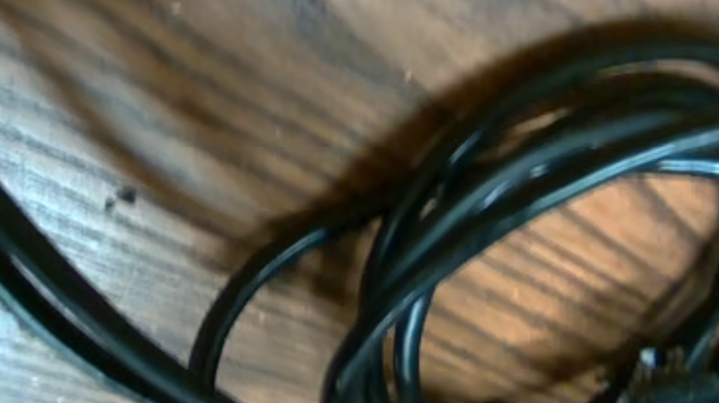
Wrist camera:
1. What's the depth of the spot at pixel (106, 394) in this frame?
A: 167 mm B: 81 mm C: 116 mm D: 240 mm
C
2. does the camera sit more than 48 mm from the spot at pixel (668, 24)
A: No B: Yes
B
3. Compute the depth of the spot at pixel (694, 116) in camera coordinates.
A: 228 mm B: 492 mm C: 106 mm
C
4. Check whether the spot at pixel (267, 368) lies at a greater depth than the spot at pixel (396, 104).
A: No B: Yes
B
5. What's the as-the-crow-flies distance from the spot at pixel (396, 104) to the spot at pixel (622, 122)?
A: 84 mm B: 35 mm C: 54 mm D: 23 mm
B
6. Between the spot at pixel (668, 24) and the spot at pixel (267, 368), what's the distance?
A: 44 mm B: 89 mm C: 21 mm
B
